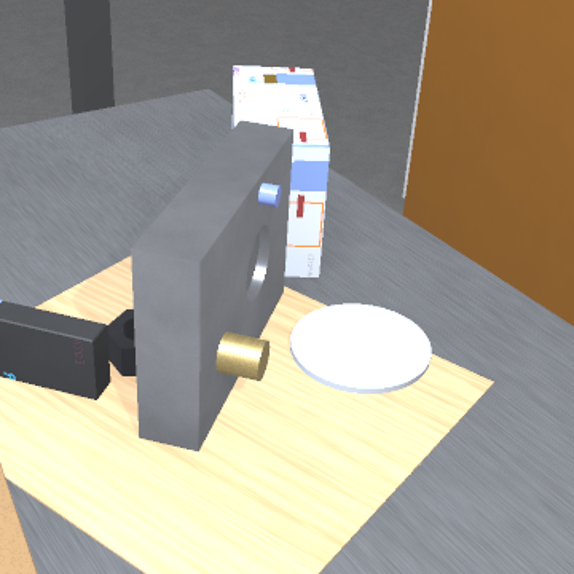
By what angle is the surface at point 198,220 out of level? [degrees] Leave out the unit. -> 0
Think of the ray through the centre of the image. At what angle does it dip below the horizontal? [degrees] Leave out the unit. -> 33
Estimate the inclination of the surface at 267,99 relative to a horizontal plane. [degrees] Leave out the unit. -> 0
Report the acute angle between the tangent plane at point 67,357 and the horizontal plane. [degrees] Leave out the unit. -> 90
